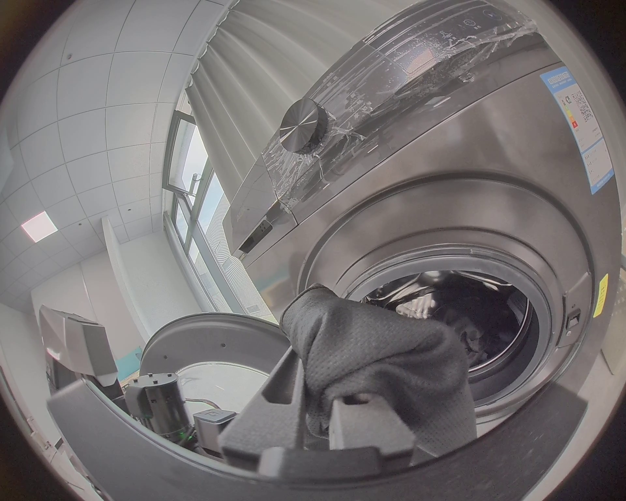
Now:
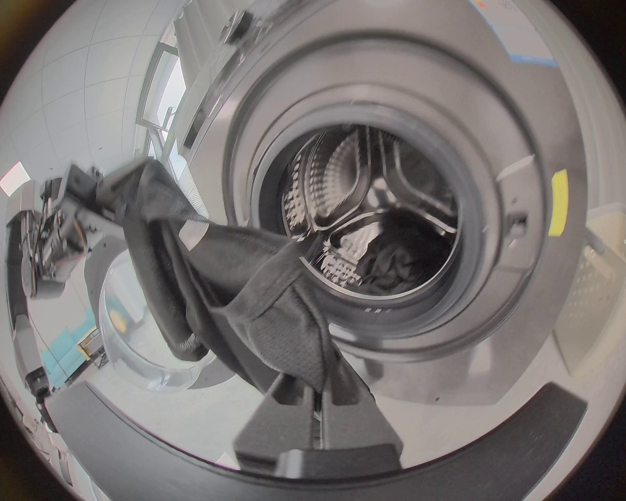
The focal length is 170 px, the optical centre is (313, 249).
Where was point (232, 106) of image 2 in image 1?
[311, 226]
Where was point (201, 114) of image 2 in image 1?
[263, 224]
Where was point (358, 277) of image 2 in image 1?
hidden
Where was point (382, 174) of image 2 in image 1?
hidden
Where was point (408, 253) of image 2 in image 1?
[477, 330]
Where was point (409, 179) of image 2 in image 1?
hidden
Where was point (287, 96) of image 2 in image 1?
[388, 228]
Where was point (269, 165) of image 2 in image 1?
[366, 294]
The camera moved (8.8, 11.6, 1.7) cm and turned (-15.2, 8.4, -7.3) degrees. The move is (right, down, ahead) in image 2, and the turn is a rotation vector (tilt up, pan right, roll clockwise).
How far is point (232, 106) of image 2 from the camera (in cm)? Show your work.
In image 1: (311, 226)
Lens distortion: too large to triangulate
Depth: about 17.9 cm
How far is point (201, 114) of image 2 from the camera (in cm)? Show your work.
In image 1: (263, 224)
Lens distortion: too large to triangulate
Depth: about 20.8 cm
